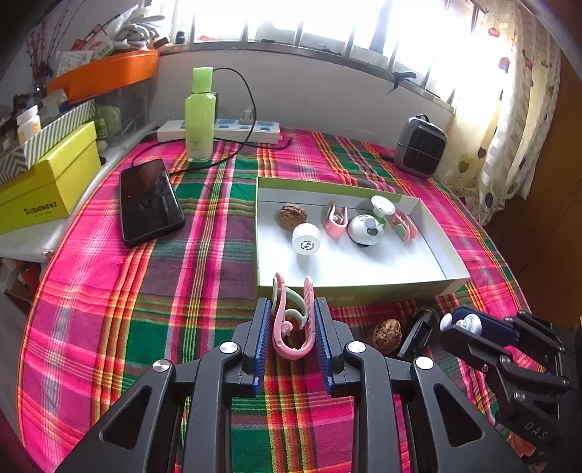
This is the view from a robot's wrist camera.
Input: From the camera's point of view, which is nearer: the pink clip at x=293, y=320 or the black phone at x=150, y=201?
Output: The nearer one is the pink clip.
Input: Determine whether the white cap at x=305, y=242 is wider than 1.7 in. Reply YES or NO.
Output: NO
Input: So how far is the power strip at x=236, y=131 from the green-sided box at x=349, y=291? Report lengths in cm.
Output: Looks like 36.1 cm.
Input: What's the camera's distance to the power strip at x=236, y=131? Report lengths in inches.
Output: It's about 14.8 in away.
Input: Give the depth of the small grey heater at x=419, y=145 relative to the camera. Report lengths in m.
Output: That's 0.396 m.
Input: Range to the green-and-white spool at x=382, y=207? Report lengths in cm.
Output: Roughly 25.4 cm.
